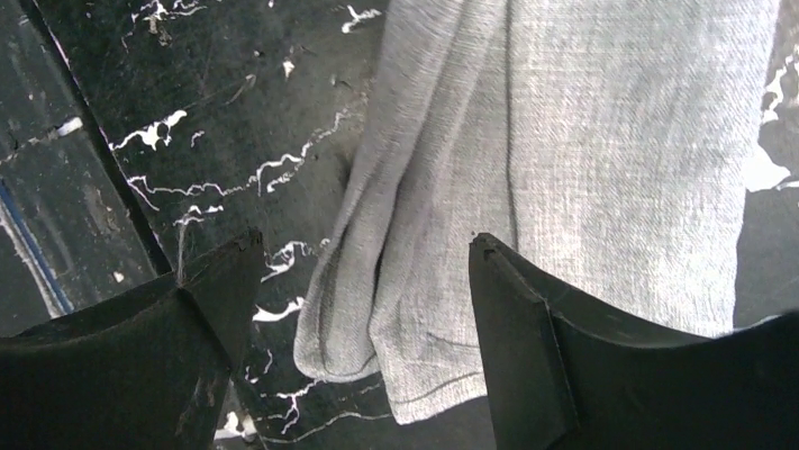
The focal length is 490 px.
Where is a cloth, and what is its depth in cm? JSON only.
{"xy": [563, 113], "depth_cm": 16.8}
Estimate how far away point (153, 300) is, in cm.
9.0
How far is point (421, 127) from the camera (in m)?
0.16
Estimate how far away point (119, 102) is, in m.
0.22
